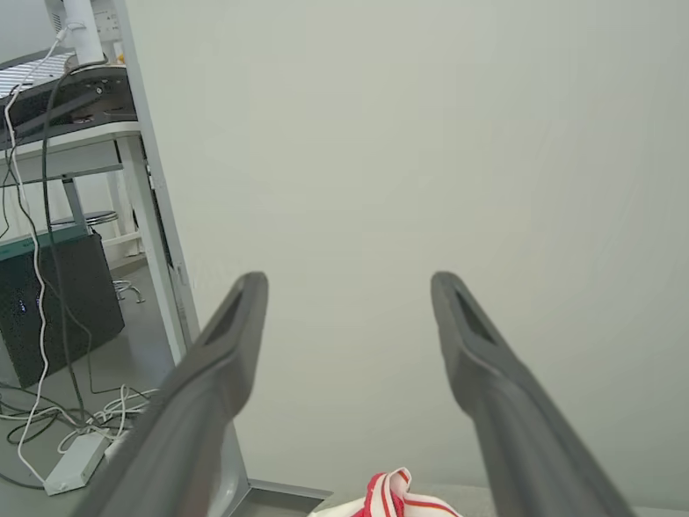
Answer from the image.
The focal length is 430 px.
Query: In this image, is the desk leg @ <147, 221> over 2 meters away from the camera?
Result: nope
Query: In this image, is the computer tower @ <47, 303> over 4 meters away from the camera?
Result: nope
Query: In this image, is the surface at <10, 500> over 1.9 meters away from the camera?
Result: nope
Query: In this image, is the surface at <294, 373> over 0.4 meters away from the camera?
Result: yep
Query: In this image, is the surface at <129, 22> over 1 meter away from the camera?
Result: nope
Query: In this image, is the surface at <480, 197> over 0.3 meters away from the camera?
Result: yep
